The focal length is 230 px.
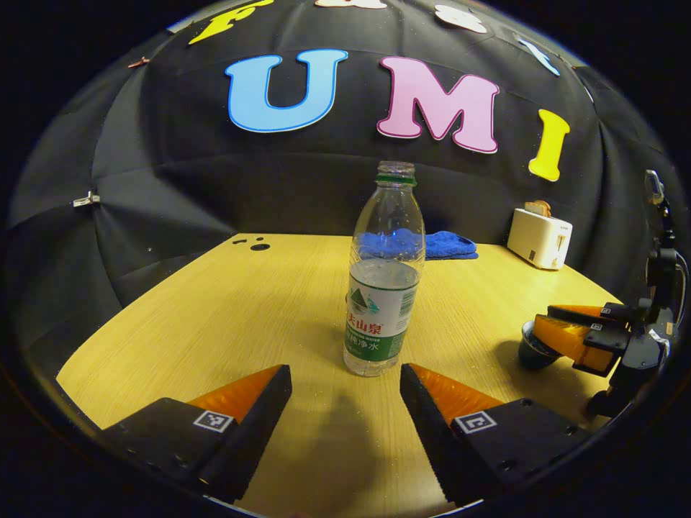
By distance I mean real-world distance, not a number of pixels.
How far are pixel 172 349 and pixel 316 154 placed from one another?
0.534 metres

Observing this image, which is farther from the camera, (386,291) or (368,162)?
(368,162)

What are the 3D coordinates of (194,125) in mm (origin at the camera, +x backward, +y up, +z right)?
(-421, 417, -408)

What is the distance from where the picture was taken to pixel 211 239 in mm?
601

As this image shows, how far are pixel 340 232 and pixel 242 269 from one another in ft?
0.967

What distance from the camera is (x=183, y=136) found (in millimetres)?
431

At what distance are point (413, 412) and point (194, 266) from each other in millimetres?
515

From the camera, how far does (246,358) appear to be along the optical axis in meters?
0.220

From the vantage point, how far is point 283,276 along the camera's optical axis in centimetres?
41.5

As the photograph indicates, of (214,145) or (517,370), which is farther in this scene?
(214,145)

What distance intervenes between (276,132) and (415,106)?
0.350 meters

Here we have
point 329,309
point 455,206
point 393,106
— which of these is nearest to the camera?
point 329,309

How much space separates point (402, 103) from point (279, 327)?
598 mm

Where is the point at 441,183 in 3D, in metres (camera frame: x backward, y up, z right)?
(-0.542, 0.229, 0.254)

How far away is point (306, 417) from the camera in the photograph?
0.155 meters

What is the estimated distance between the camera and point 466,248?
52.6 cm

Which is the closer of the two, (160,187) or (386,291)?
(386,291)

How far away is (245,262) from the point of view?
467 mm

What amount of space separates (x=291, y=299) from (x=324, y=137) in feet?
1.404

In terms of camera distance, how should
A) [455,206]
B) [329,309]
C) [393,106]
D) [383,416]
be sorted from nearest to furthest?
[383,416]
[329,309]
[393,106]
[455,206]

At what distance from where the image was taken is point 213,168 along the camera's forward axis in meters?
0.500

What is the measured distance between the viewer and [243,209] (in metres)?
0.581

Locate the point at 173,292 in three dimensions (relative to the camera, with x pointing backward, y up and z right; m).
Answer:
(-0.332, -0.068, -0.314)
